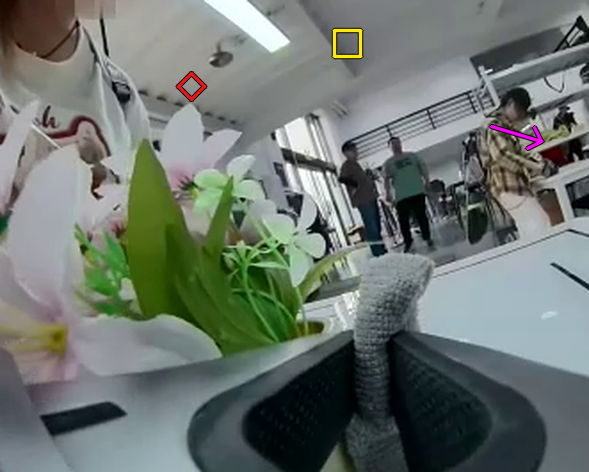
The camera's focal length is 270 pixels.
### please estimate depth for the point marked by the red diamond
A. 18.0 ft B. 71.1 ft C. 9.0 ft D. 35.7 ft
C

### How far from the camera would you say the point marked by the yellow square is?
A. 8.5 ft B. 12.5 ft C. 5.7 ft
A

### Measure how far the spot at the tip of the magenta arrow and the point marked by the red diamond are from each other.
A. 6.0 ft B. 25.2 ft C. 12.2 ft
C

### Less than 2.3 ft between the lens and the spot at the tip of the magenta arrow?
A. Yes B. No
B

